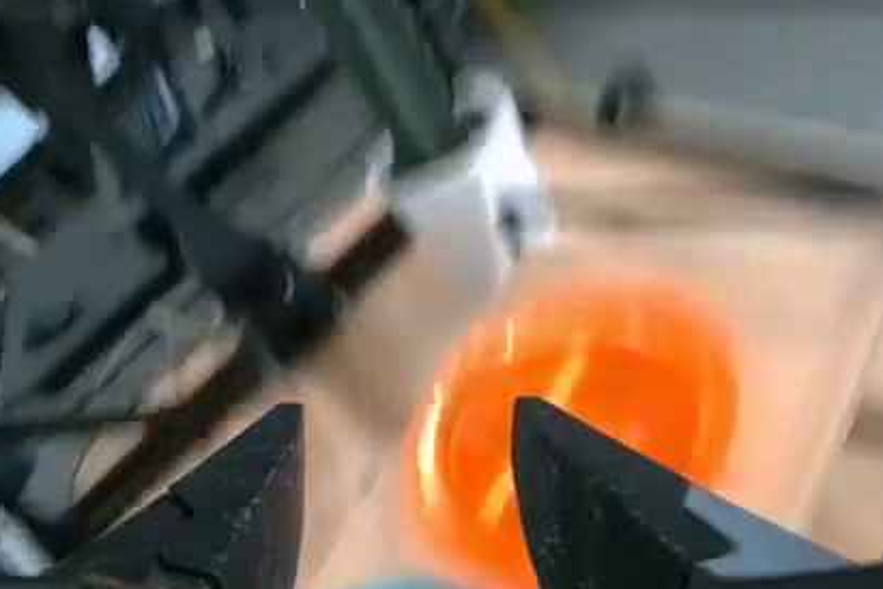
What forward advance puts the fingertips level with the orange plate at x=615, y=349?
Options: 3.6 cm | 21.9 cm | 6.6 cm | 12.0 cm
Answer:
21.9 cm
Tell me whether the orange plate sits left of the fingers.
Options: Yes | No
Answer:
No
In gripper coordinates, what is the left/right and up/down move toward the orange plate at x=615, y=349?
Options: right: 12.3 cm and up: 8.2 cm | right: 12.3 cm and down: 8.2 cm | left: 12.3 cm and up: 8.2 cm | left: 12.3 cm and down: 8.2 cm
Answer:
right: 12.3 cm and down: 8.2 cm
